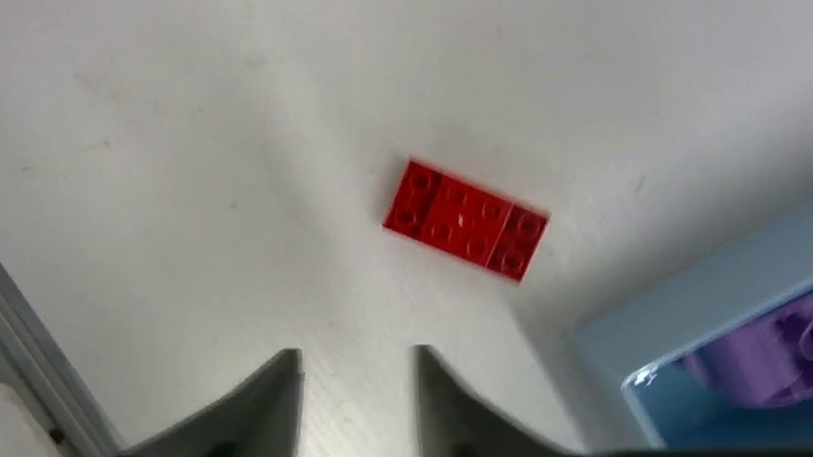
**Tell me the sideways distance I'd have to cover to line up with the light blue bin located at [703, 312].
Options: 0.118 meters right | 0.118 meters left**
0.118 meters right

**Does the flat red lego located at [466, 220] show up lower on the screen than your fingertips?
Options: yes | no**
no

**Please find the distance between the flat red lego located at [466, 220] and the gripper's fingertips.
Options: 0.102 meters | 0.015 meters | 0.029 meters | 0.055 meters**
0.102 meters

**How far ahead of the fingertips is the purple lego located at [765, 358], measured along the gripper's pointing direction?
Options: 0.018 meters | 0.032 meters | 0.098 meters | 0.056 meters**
0.018 meters

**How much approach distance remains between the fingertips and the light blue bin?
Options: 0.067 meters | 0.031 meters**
0.031 meters

